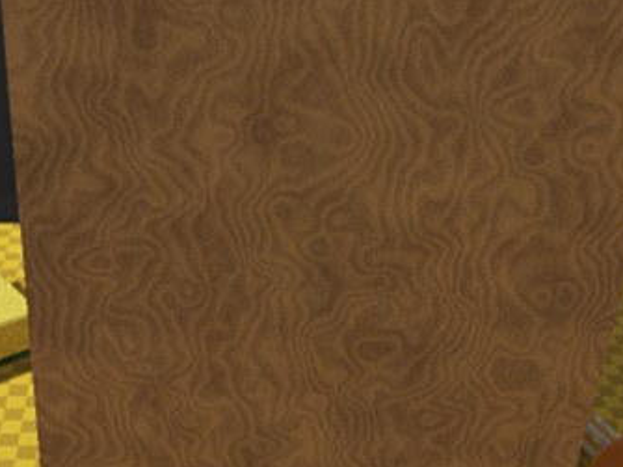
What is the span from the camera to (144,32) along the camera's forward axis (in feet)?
1.357

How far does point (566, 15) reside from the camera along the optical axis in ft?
1.340

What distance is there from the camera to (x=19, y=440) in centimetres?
66.6

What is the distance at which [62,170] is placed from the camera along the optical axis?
0.444 m

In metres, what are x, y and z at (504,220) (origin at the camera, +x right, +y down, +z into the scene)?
(0.086, -0.006, 0.454)

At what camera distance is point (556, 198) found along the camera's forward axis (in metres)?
0.448

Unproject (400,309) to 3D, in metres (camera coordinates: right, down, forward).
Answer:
(0.042, 0.036, 0.477)

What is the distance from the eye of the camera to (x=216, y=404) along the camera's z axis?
50.6 cm

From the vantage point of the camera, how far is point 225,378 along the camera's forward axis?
49.8cm

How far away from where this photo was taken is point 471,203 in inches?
17.71

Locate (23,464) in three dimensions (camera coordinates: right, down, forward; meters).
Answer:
(-0.182, 0.146, 0.647)

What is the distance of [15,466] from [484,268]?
1.133 ft

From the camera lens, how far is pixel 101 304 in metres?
0.477
